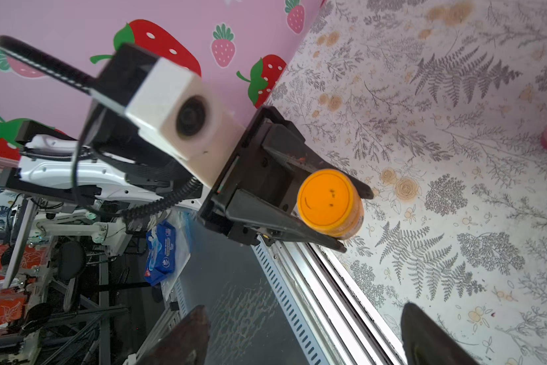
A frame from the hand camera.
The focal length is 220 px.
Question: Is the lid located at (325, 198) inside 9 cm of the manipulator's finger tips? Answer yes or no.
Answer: Yes

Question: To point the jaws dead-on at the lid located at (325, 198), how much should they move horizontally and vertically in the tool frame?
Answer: 1.1 cm to the right; 3.4 cm up

